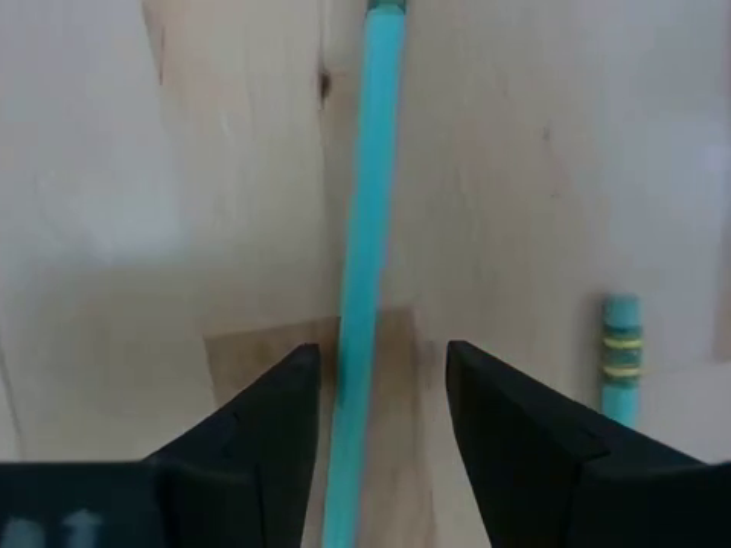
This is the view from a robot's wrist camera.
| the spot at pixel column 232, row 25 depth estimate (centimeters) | 9.1 |
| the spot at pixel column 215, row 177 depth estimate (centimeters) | 9.5 |
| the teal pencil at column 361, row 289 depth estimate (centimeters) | 10.1 |
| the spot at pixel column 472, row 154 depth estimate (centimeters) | 10.1 |
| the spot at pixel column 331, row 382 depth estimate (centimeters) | 10.5 |
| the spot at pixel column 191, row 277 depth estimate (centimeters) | 9.7 |
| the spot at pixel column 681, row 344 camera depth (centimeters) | 11.6 |
